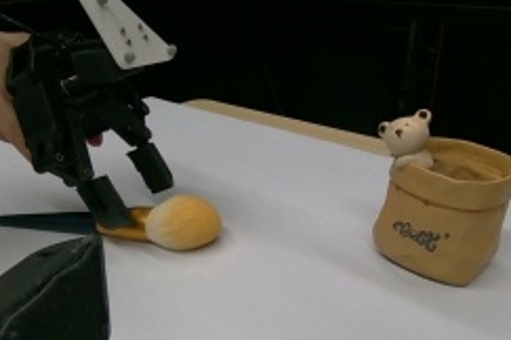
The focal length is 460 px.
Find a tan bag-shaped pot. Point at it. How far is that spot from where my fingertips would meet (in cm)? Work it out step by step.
Where the fingertips would meet: pixel (319, 242), depth: about 11.2 cm
Tan bag-shaped pot: pixel (440, 221), depth: about 28.1 cm
Forward = object depth - fingertip depth = 28.1 - 11.2 = 16.9 cm
Right of the fingertips: about 8.8 cm
Down from the fingertips: about -0.3 cm
Distance = sqrt(forward^2 + right^2 + down^2) = sqrt(16.9^2 + 8.8^2 + (-0.3)^2) = 19.1 cm
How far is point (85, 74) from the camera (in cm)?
29.6
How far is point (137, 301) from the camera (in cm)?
29.4
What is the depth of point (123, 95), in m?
0.34
